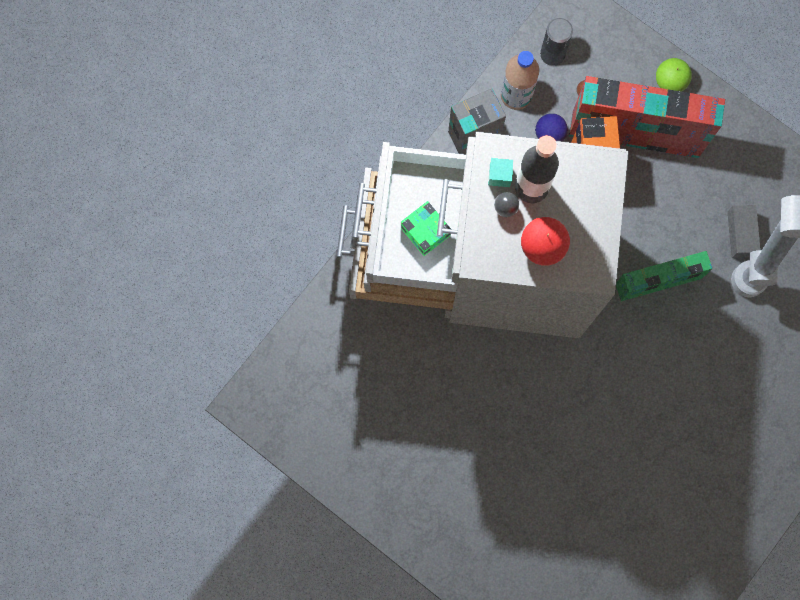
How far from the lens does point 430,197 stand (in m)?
2.44

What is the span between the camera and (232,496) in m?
3.50

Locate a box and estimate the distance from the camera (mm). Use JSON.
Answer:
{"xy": [424, 228], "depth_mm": 2383}

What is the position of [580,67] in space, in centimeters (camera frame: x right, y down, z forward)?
(38.0, -49.0, 277.1)

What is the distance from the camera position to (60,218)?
364.8 centimetres

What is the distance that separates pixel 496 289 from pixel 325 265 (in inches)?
19.93

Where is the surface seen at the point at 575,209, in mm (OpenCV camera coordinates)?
(302, -156, 2263)

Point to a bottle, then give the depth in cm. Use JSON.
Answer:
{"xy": [519, 81], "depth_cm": 260.5}

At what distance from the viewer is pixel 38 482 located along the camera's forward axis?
138.01 inches

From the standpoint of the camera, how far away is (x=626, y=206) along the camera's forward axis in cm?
271.2

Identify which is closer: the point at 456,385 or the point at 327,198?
the point at 456,385

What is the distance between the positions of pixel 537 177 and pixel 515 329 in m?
0.58

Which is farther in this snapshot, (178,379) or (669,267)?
(178,379)

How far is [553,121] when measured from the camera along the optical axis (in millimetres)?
2679

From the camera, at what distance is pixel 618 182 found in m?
2.27

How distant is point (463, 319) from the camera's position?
2611 millimetres

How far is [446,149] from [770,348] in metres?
0.77

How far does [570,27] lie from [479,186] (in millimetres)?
554
